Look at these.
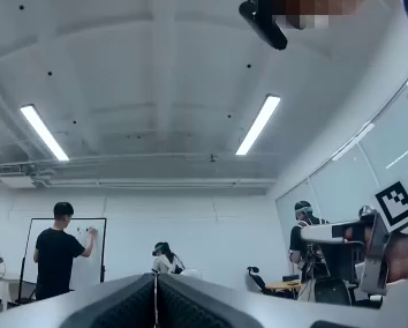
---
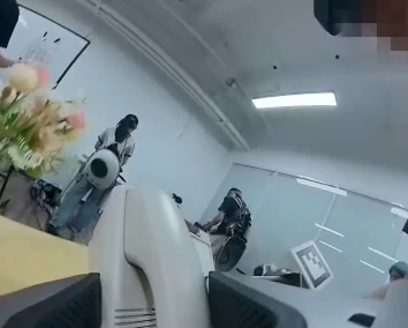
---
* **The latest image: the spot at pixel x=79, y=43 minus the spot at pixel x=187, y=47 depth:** -7ft.
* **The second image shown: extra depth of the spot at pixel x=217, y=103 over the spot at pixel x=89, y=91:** 5ft.
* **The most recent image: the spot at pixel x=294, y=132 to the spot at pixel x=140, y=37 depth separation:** 5ft.
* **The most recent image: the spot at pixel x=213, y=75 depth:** 12ft.
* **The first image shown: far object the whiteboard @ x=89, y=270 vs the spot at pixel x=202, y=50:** The spot at pixel x=202, y=50.
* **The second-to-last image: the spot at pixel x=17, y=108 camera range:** 7ft.
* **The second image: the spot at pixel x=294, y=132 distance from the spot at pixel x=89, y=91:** 13ft.
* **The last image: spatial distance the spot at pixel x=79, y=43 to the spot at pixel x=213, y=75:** 10ft.
